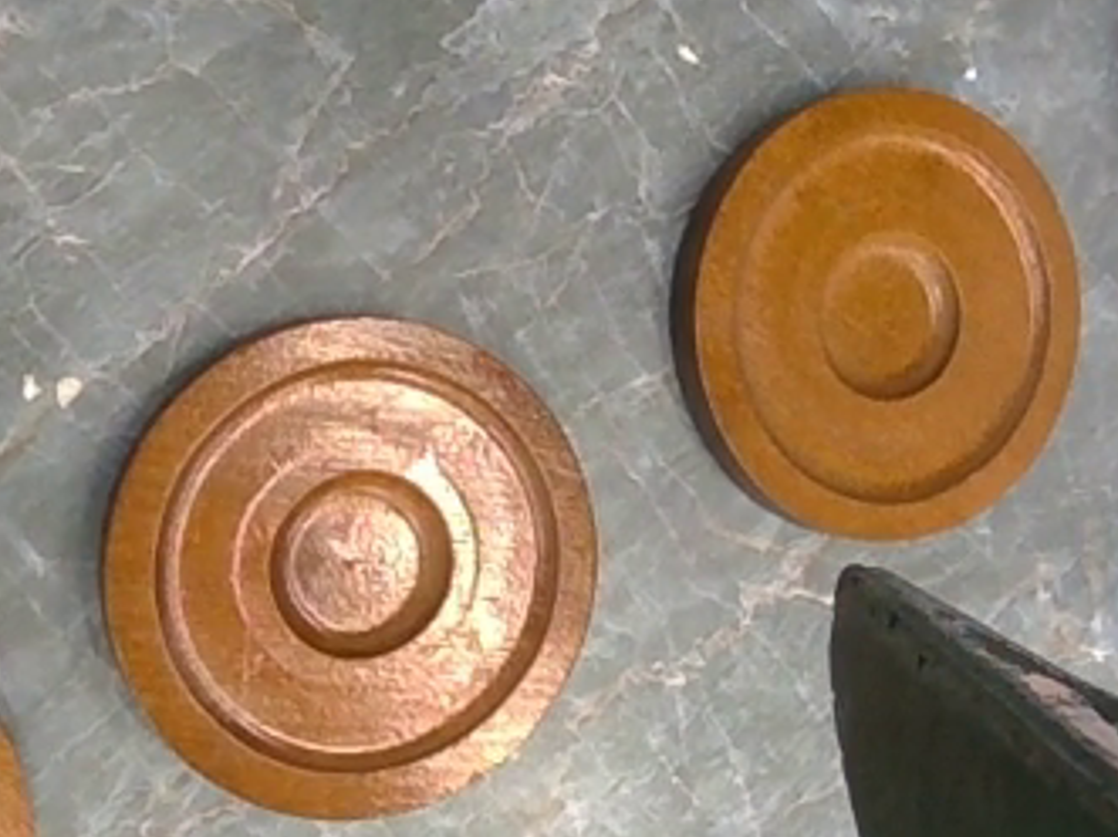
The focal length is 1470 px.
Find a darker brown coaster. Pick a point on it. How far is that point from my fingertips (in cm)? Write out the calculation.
Where the fingertips would meet: pixel (402, 605), depth ~ 14.9 cm
Darker brown coaster: pixel (352, 528), depth ~ 31.7 cm
Ahead = object depth - fingertip depth = 31.7 - 14.9 = 16.8 cm
Right of the fingertips ~ -1.3 cm
Down from the fingertips ~ 0.4 cm
Distance = sqrt(ahead**2 + right**2 + down**2) = sqrt(16.8**2 + (-1.3)**2 + 0.4**2) = 16.9 cm
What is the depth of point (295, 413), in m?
0.310
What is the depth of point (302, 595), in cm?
31.4
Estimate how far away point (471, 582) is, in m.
0.325
